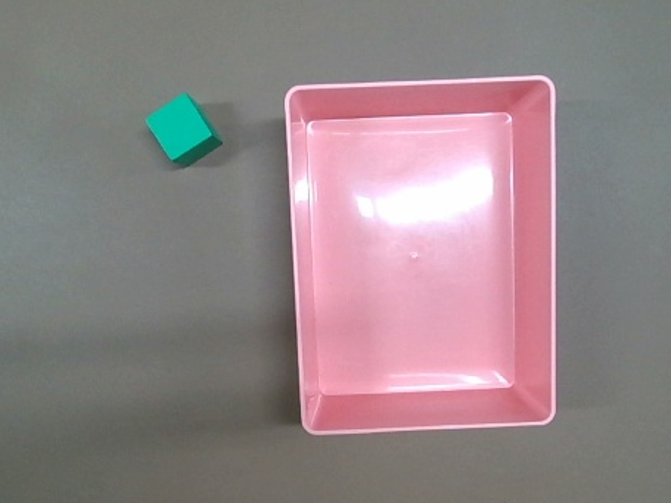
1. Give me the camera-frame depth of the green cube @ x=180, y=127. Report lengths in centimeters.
55.9 centimeters
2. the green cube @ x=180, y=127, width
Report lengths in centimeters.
5.1 centimeters
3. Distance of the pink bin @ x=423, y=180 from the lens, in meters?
0.608 meters
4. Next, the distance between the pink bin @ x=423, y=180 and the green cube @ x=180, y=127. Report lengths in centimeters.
25.3 centimeters
